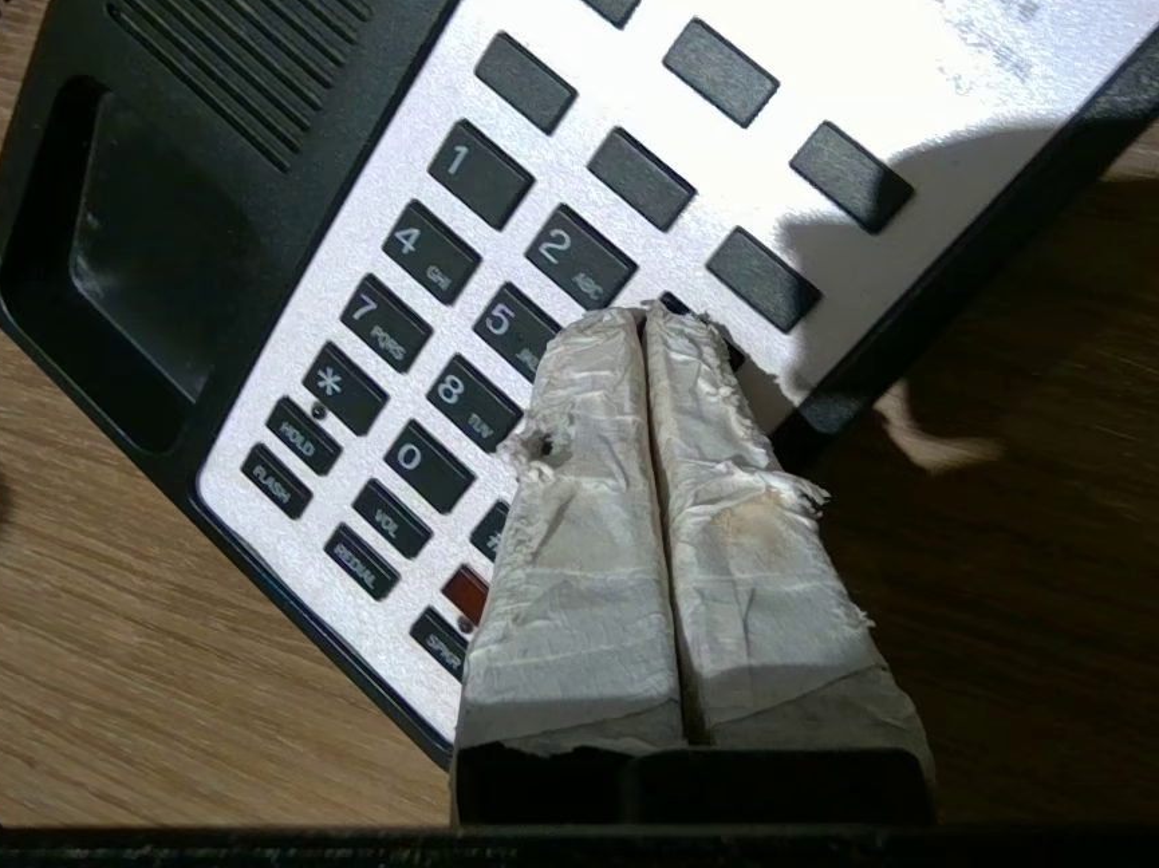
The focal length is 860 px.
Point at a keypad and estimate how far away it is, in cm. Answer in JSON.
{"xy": [575, 256], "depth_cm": 12.3}
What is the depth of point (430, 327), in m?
0.135
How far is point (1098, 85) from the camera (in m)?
0.096
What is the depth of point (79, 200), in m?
0.173
